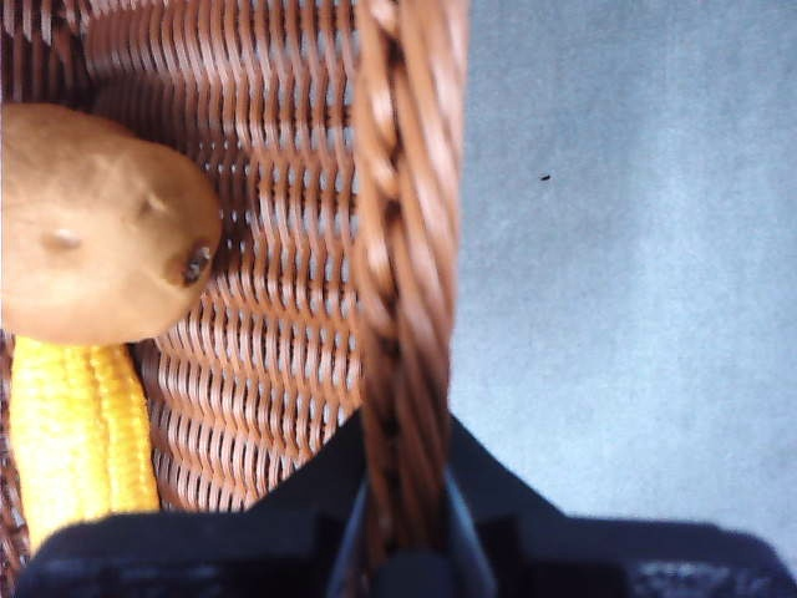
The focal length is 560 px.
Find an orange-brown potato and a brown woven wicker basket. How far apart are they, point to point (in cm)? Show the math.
Orange-brown potato: pixel (112, 224), depth ~ 15.8 cm
Brown woven wicker basket: pixel (237, 84), depth ~ 18.1 cm
Difference across the image ~ 5.6 cm
Depth difference = 18.1 - 15.8 = 2.3 cm
Straight-line distance = sqrt(difference across the image**2 + depth difference**2) = sqrt(5.6**2 + 2.3**2) = 6.1 cm
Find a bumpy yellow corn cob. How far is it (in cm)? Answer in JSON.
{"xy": [79, 408], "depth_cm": 19.7}
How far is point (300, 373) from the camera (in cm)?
18.4
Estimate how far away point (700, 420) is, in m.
0.313
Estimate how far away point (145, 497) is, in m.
0.211
